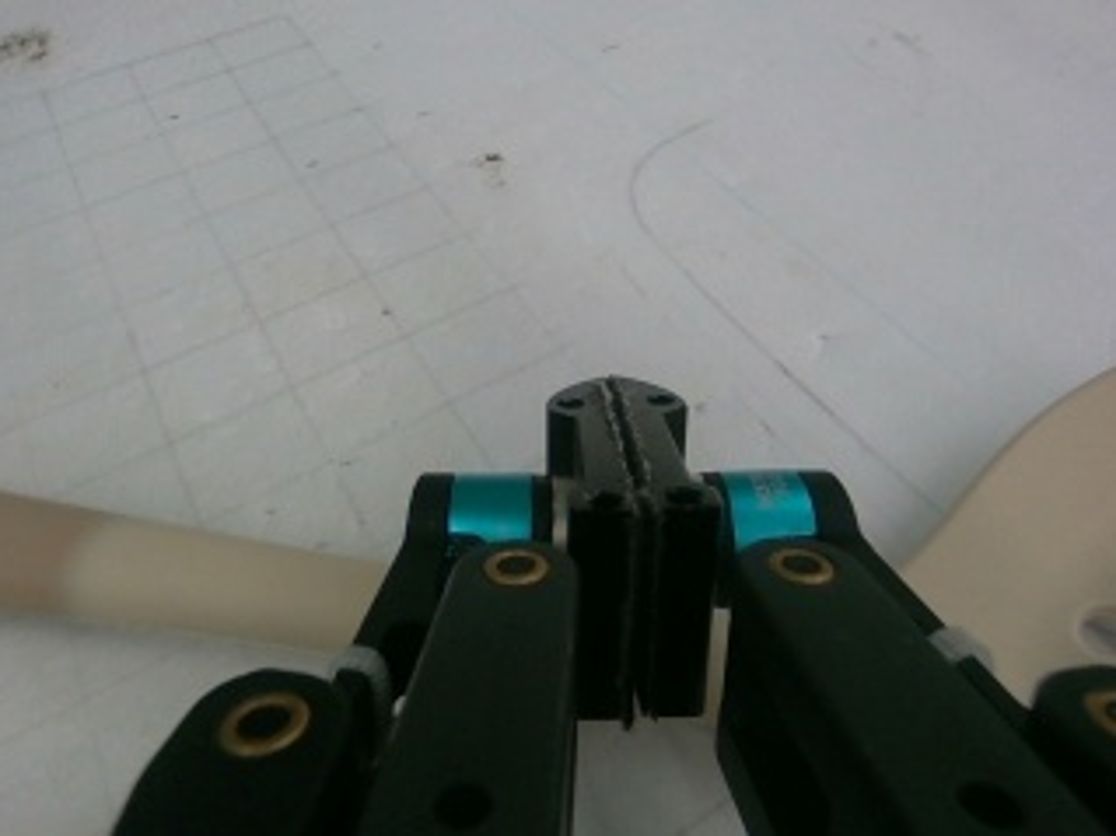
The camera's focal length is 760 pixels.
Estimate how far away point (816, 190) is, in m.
0.170
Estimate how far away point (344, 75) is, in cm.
20.7
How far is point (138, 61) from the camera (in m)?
0.217
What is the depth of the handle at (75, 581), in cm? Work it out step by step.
Actual span ≈ 1.7 cm
Edge pixels: (68, 621), (89, 508)
Apparent span = √((89 - 68)² + (621 - 508)²) = 115 px
Depth = focal length × actual span / apparent span = 760 × 1.7 / 115 = 11.2 cm
